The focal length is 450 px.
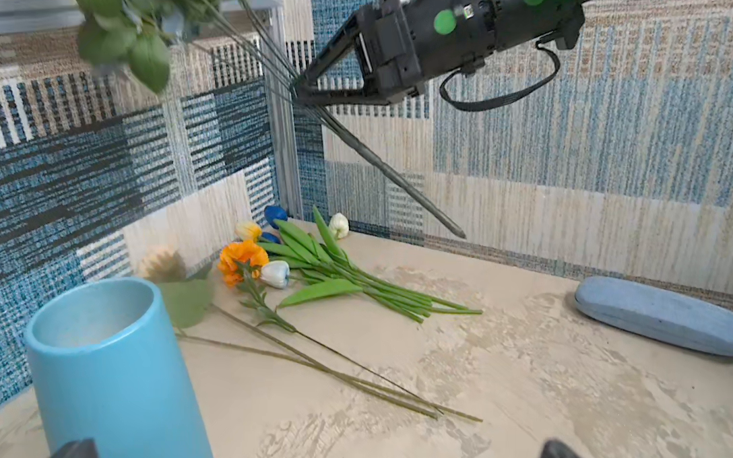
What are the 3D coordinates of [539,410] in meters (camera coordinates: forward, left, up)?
(0.468, -0.162, -0.162)

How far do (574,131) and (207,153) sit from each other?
1.809 ft

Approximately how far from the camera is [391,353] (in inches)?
21.27

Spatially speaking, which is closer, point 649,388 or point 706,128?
point 649,388

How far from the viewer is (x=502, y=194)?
728 millimetres

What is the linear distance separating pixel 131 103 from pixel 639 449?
0.678m

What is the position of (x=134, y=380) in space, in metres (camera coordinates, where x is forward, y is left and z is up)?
(0.234, 0.126, -0.076)

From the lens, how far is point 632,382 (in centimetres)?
49.7

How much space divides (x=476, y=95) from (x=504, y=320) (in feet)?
1.001

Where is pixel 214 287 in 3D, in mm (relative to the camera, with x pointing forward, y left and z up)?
(668, 233, -81)

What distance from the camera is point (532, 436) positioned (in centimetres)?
44.1

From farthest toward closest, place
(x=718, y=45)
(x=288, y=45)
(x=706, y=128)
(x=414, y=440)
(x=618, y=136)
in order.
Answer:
(x=288, y=45) > (x=618, y=136) > (x=706, y=128) > (x=718, y=45) > (x=414, y=440)

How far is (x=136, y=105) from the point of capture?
0.603m

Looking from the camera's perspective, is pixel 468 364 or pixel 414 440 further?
pixel 468 364

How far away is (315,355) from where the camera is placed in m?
0.536

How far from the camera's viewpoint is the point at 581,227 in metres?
0.693

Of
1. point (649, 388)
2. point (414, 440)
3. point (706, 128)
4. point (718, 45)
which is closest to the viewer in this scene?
point (414, 440)

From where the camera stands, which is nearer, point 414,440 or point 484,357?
point 414,440

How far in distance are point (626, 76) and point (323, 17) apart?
0.448 meters

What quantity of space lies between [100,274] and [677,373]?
69.2 centimetres

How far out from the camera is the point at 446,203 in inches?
30.66

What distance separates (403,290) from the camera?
63.9cm

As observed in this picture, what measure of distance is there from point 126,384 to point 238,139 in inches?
24.06
